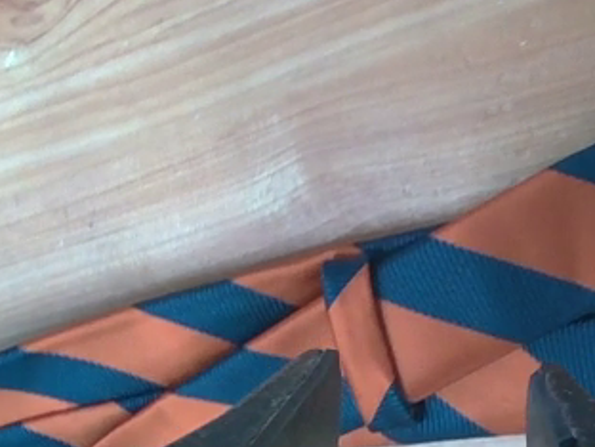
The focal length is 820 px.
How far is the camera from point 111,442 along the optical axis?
24.0 cm

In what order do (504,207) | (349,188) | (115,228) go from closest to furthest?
(504,207), (349,188), (115,228)

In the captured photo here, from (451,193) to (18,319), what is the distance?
13.8 cm

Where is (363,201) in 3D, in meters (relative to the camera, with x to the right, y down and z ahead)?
(0.018, -0.005, 0.210)

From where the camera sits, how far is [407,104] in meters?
0.20

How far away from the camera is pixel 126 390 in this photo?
0.24 metres

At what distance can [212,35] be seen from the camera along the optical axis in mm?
218

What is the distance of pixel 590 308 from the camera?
18.1cm

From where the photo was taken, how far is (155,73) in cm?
22.6

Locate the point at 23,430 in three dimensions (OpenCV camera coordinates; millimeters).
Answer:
(-77, 60, 253)

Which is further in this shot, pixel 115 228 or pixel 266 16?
pixel 115 228

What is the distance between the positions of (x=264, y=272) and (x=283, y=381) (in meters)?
0.08

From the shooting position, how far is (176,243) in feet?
0.77

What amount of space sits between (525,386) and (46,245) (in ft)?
0.47

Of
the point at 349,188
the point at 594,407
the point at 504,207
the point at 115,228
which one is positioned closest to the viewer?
the point at 594,407

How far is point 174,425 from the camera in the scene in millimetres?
229

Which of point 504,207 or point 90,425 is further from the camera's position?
point 90,425

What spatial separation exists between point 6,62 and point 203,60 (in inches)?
2.33

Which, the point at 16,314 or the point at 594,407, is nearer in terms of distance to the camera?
the point at 594,407

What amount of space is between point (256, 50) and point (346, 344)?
0.252 feet

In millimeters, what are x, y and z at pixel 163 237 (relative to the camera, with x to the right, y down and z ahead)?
(-35, 4, 235)

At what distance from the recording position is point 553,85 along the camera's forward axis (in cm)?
18.5

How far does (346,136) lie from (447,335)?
0.182ft
